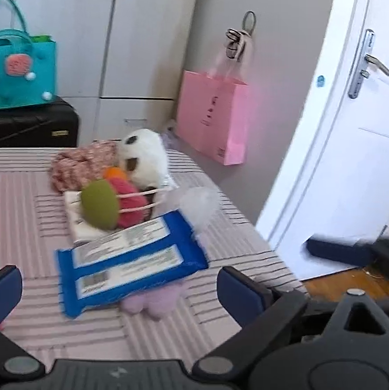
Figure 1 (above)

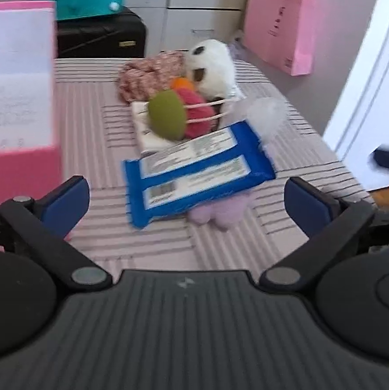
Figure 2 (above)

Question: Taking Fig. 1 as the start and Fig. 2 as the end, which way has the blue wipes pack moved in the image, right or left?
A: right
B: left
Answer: A: right

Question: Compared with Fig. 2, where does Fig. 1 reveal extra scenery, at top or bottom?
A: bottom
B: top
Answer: B: top

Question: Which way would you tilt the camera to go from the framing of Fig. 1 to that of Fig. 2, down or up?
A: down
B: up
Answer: A: down

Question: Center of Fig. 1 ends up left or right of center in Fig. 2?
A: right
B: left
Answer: A: right

